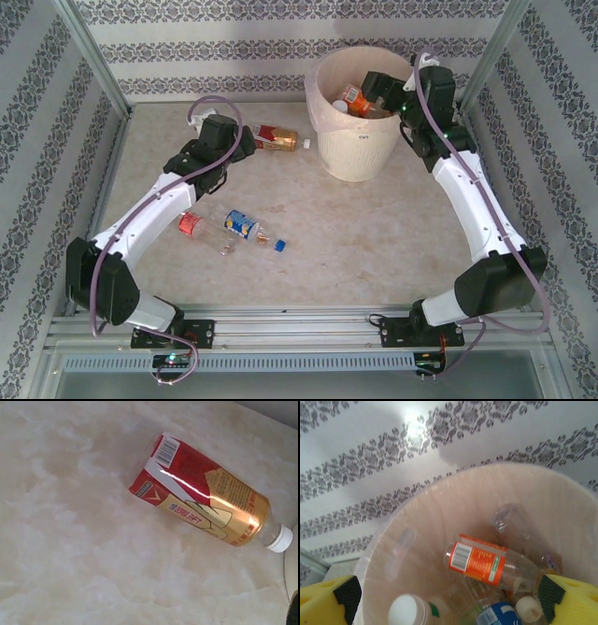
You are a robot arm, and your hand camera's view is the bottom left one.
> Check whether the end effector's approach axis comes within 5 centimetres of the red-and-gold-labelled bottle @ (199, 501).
no
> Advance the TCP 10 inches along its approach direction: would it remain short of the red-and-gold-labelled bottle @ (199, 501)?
no
